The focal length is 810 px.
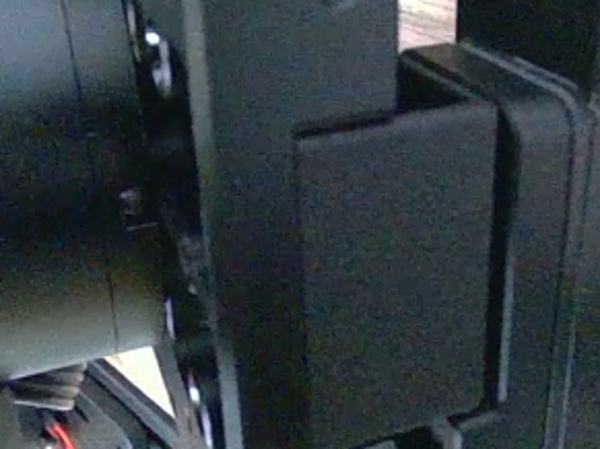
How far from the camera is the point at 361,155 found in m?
0.054

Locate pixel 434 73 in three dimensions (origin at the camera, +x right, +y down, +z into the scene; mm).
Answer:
(11, -12, 63)

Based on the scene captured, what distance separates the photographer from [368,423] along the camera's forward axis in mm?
64

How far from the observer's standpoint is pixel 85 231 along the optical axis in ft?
0.241

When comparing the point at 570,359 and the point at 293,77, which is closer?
the point at 293,77

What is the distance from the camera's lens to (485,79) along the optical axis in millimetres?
62

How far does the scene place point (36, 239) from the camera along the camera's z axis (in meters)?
0.072

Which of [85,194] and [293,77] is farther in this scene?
[85,194]

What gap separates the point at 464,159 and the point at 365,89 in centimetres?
1.0

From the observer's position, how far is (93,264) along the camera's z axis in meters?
0.076

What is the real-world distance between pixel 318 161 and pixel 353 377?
18 mm

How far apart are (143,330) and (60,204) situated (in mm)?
19

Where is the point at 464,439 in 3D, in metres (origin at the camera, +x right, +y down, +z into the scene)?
(0.014, 0.018, 0.070)

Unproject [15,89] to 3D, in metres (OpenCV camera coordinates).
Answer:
(-0.024, -0.011, 0.067)

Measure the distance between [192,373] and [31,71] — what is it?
0.032 metres

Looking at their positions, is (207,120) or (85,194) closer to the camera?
(207,120)

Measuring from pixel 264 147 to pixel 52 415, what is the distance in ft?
1.369

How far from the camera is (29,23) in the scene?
0.067 meters

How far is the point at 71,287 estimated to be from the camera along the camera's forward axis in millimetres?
76

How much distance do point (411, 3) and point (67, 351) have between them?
13.7 centimetres

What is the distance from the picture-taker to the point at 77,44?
68 mm
